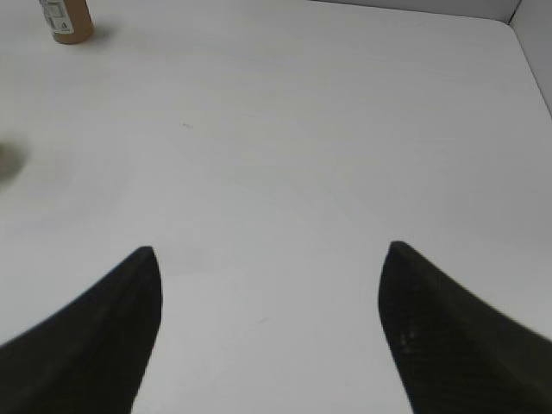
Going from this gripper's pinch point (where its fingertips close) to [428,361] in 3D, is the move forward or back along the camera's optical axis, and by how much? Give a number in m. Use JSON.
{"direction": "back", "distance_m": 0.027}

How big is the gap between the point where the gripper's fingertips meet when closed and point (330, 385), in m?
0.21

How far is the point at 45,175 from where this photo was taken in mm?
397

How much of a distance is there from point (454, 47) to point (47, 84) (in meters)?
0.49

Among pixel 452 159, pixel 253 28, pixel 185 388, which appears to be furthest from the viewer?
pixel 253 28

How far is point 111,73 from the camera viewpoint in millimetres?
489

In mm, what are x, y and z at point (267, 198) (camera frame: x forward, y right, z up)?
(391, -9, -7)

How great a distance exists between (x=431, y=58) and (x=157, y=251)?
0.40 meters

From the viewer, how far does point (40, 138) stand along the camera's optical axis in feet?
1.40

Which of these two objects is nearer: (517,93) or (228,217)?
(228,217)

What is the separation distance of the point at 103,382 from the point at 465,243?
34.9 centimetres

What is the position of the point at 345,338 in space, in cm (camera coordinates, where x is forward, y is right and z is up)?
(31.6, 5.0, -10.9)

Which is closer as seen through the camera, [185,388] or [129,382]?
[129,382]

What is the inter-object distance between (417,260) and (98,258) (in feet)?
0.99

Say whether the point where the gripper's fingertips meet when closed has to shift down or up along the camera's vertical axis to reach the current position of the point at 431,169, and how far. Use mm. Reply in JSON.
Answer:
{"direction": "up", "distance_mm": 47}

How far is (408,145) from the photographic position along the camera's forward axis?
438 mm

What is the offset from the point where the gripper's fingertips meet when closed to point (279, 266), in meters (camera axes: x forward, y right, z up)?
(0.228, 0.002, -0.037)

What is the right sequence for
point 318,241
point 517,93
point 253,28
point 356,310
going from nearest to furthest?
point 356,310
point 318,241
point 517,93
point 253,28

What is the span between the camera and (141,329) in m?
0.10

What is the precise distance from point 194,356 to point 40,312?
0.400 ft

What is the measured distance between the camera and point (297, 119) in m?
0.46

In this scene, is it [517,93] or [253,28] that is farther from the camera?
[253,28]

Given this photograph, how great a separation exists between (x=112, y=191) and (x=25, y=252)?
8.5cm

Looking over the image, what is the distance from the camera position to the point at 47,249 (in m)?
0.35

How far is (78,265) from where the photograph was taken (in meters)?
0.34

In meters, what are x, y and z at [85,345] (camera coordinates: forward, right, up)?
(0.073, -0.033, -0.026)

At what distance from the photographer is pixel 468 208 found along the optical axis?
0.39 meters
